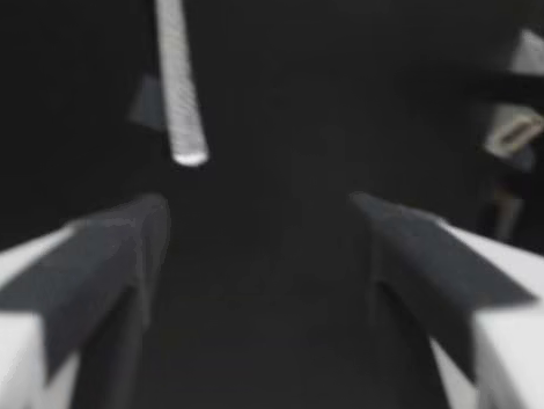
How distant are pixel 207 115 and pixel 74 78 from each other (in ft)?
0.204

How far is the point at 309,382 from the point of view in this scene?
40.1 centimetres

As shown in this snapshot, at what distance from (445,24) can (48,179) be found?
0.217 m

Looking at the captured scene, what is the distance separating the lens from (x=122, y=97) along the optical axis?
31.5 centimetres

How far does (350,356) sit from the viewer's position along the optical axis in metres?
0.410

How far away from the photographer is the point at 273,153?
0.357 m

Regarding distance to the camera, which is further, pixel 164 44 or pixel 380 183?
pixel 380 183

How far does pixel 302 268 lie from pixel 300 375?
0.200ft

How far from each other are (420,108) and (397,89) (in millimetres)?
19

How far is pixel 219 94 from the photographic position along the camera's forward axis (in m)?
0.336

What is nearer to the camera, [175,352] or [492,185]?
[175,352]

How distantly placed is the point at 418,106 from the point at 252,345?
0.152 meters

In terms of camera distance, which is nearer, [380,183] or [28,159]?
[28,159]

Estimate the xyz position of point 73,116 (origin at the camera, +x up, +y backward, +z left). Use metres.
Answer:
(0.037, -0.308, 0.083)

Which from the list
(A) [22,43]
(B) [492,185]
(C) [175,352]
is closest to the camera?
(A) [22,43]

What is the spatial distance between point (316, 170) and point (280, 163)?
2.1 cm

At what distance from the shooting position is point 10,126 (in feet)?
0.974

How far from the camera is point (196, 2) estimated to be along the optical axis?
0.321 m

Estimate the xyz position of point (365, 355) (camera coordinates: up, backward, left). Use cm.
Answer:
(-8.4, -41.5, -5.2)

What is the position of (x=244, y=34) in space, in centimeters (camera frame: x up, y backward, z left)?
(7.8, -33.5, 1.2)

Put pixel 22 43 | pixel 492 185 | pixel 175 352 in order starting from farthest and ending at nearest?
1. pixel 492 185
2. pixel 175 352
3. pixel 22 43

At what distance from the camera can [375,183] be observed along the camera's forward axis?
1.278ft

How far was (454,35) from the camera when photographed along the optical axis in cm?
39.1
